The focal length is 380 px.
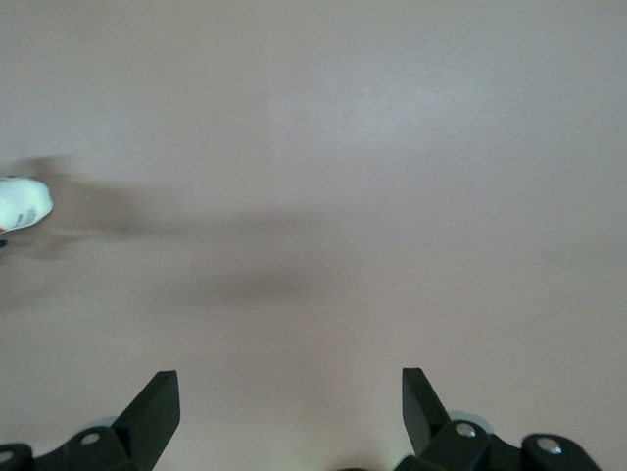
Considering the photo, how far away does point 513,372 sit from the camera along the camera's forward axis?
23.81 inches

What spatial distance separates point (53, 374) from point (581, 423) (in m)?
0.89

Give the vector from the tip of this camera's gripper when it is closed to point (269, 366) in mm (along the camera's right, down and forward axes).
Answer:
(-65, 153, 458)

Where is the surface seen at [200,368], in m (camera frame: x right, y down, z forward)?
(-0.192, 0.218, 0.629)

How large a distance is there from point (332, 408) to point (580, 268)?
447mm

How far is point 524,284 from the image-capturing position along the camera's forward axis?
57.3cm

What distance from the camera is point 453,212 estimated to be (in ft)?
1.82

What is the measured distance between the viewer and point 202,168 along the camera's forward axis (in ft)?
1.82

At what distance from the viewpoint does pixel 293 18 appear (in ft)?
1.66

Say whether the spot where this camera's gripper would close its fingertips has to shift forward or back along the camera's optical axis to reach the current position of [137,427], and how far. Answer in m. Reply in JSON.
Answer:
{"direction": "back", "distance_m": 0.049}

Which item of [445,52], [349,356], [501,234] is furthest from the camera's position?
[349,356]

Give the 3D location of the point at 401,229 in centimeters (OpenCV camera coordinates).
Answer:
(12.7, -1.2, 56.3)

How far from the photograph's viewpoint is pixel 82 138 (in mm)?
553

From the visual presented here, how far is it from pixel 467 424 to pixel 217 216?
20.05 inches

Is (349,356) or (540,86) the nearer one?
(540,86)

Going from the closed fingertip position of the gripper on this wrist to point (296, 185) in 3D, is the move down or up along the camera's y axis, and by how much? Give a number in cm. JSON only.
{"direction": "up", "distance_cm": 13.4}

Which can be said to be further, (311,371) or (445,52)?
(311,371)

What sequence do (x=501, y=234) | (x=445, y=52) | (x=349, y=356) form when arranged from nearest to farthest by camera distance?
1. (x=445, y=52)
2. (x=501, y=234)
3. (x=349, y=356)

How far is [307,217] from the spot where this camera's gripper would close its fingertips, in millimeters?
411

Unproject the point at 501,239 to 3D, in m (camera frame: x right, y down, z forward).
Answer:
(0.275, 0.004, 0.560)

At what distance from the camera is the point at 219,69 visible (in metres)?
0.53

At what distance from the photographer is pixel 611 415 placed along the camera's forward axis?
0.61m

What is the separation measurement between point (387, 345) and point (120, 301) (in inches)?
17.18

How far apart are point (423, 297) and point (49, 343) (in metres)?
0.62

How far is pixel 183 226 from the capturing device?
1.890ft

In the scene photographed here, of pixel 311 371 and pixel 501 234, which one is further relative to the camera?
pixel 311 371

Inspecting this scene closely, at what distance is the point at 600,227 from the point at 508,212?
13.6 centimetres
